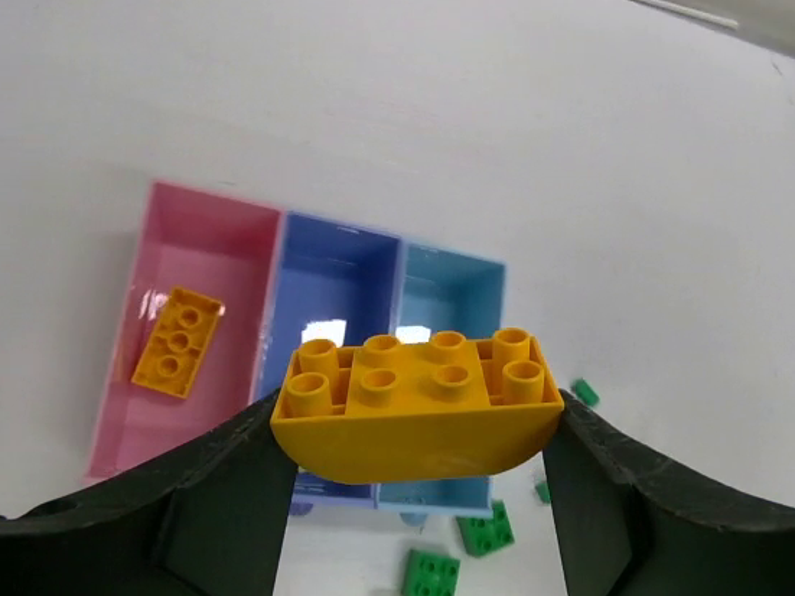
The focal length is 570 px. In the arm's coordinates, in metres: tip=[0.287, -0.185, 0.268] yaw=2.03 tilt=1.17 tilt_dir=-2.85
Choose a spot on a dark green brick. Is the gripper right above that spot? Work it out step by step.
Dark green brick: pixel (432, 575)
Spot straight below the gripper: (419, 400)
Offset right in the picture ≈ 0.092 m
Offset up in the picture ≈ -0.081 m
Picture right, in the arm's axes = (cos(yaw), sin(yaw)) = (cos(2.03), sin(2.03)) = (-0.443, 0.896)
Picture up, in the arm's axes = (-sin(yaw), cos(yaw)) = (-0.896, -0.443)
Move = offset right × picture right + offset up × picture up = 0.092 × (-0.443, 0.896) + (-0.081) × (-0.896, -0.443) = (0.032, 0.118) m
Target = tip + move = (0.287, -0.185) + (0.032, 0.118) = (0.319, -0.067) m
Length of the move = √(0.032² + 0.118²) = 0.122 m
Lined up (within 0.02 m)? 0.122 ≥ 0.02, so no
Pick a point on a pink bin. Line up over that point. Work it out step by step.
Pink bin: pixel (211, 244)
Spot straight below the gripper: (419, 400)
Offset right in the picture ≈ -0.066 m
Offset up in the picture ≈ 0.135 m
Picture right, in the arm's axes = (cos(yaw), sin(yaw)) = (cos(2.03), sin(2.03)) = (-0.443, 0.896)
Picture up, in the arm's axes = (-sin(yaw), cos(yaw)) = (-0.896, -0.443)
Move = offset right × picture right + offset up × picture up = -0.066 × (-0.443, 0.896) + 0.135 × (-0.896, -0.443) = (-0.092, -0.119) m
Target = tip + move = (0.287, -0.185) + (-0.092, -0.119) = (0.195, -0.304) m
Length of the move = √((-0.092)² + (-0.119)²) = 0.150 m
Lined up to begin with (within 0.02 m)? 0.150 ≥ 0.02, so no
